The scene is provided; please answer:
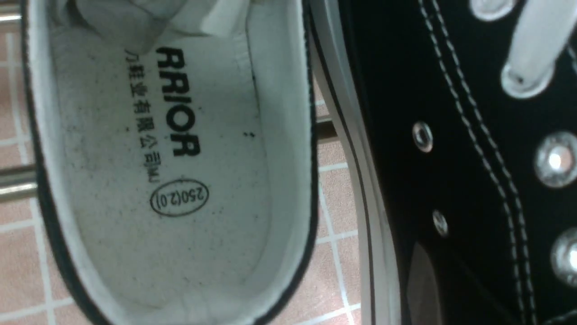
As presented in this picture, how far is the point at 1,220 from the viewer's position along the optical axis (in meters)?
0.189

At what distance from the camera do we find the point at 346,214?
0.231 m

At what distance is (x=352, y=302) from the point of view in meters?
0.223

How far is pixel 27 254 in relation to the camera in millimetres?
189

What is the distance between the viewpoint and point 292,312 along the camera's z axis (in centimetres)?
21.4

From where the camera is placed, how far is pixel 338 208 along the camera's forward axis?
230mm

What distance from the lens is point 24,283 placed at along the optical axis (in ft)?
0.611
